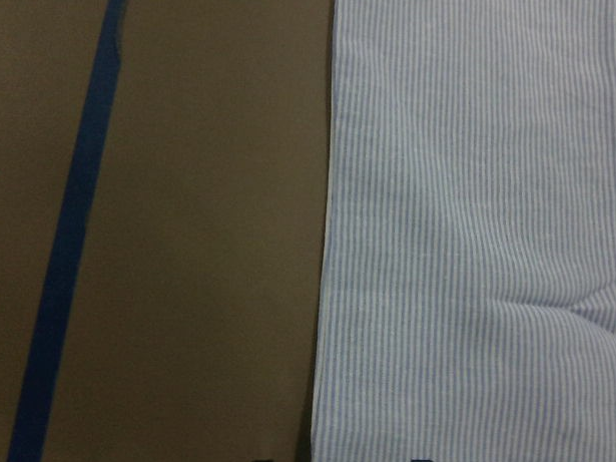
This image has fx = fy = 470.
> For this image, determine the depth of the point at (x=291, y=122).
187 millimeters
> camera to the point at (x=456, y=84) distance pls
200 millimeters
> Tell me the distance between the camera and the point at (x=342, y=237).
178 millimeters
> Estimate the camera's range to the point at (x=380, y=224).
180 millimeters
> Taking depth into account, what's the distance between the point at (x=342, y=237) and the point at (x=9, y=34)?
148 millimeters
